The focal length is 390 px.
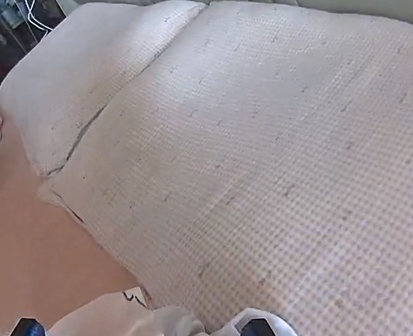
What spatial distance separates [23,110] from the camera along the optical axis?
82.1 cm

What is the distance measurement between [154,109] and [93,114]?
0.528 ft

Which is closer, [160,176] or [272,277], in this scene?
[272,277]

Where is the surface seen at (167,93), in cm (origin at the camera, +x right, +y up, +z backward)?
(-5.0, 9.8, -50.7)

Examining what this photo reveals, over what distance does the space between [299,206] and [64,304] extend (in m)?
0.295

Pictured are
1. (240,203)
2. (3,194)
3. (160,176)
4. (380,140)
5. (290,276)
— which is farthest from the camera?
(3,194)

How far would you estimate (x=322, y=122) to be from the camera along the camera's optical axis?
1.093ft

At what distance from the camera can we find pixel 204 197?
1.176 ft

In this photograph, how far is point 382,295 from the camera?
209 millimetres

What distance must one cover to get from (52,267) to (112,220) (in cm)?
11.8

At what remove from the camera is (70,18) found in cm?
104.4

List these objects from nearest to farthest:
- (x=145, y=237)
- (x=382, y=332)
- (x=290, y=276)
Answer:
(x=382, y=332) → (x=290, y=276) → (x=145, y=237)

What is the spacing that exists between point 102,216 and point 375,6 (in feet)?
1.333

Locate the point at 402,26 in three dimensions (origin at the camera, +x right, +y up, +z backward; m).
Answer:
(0.213, 0.155, -0.358)

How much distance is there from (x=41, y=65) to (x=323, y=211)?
866 millimetres

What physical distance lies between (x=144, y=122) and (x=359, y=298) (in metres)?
0.352

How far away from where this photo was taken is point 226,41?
0.510 m

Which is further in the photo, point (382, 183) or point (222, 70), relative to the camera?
point (222, 70)

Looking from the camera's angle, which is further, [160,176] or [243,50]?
[243,50]

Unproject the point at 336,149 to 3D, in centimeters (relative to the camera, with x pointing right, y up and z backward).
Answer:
(10.6, 1.7, -30.4)

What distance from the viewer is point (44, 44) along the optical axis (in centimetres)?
101.6

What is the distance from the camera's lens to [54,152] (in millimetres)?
612

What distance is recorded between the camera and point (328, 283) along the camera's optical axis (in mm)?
234
